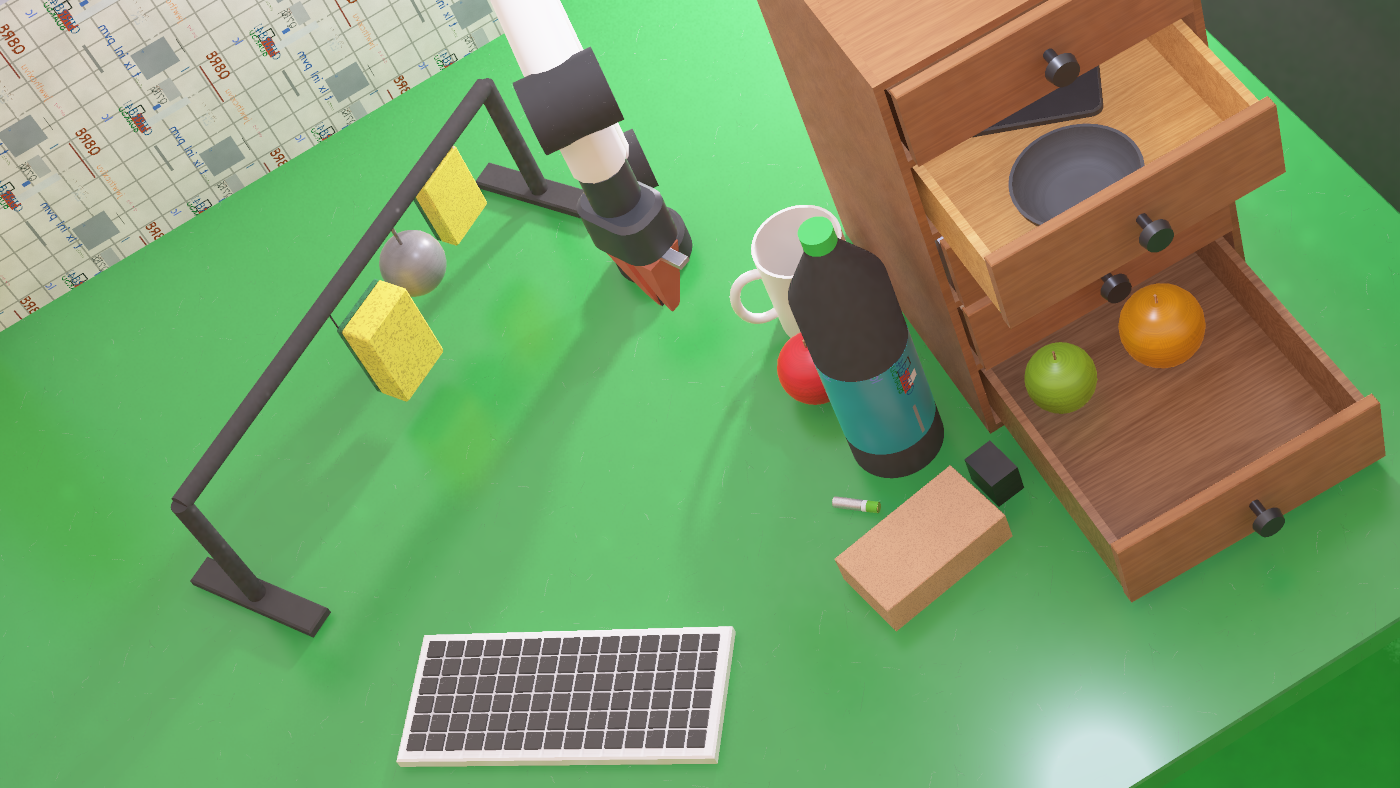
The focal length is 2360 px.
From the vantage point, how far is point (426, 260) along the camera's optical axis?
2.319 m

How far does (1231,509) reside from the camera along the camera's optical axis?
1973mm

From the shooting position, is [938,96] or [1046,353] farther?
[1046,353]

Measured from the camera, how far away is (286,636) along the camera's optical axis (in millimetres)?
2260

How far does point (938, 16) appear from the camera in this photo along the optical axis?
1817 mm

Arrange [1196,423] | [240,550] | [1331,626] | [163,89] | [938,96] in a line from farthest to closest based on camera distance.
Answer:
1. [163,89]
2. [240,550]
3. [1196,423]
4. [1331,626]
5. [938,96]

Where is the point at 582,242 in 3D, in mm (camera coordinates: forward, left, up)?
(2443, 122, 157)

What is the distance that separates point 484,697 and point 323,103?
796 mm

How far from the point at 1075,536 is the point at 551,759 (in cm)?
50.1

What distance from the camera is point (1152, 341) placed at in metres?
2.086

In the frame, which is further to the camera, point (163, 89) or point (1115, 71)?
point (163, 89)

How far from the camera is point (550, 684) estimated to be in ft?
6.959

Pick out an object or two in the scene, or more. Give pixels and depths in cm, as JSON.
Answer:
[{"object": "block", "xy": [994, 473], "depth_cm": 209.3}]

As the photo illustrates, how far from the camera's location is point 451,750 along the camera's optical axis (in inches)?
83.23

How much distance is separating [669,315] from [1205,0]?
2.408 feet

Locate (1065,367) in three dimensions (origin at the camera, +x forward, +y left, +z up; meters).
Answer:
(2.094, -0.324, 0.024)

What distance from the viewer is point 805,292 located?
1980 mm

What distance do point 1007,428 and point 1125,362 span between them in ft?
0.405
